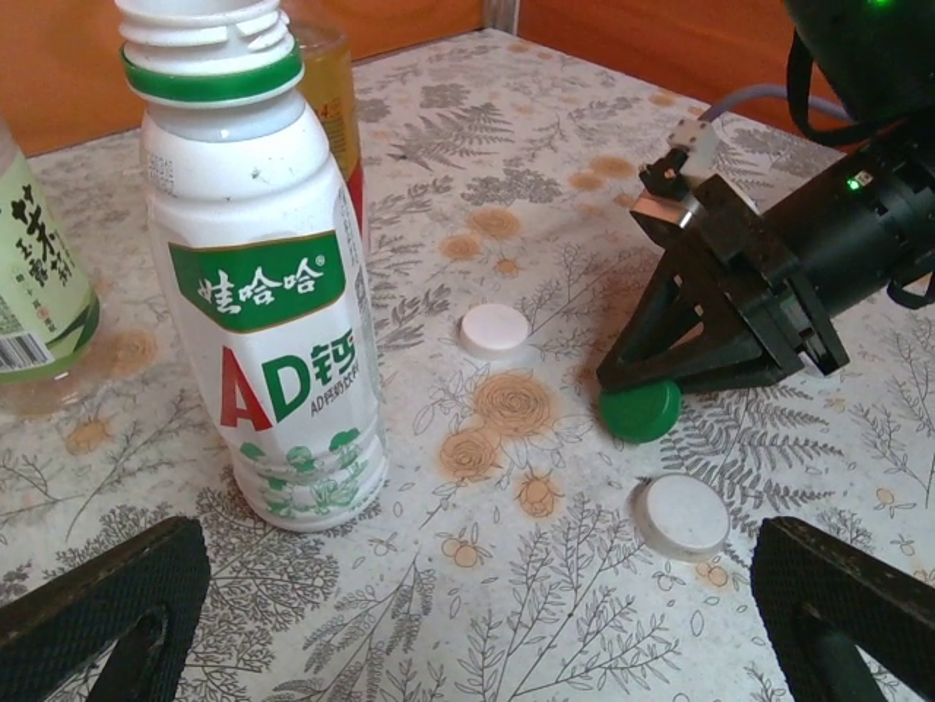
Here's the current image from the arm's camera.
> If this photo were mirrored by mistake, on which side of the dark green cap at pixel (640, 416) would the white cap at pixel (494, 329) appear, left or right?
Right.
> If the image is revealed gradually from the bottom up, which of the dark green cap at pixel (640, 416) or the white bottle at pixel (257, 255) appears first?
The dark green cap.
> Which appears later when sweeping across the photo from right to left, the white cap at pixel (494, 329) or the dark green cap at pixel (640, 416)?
The white cap.
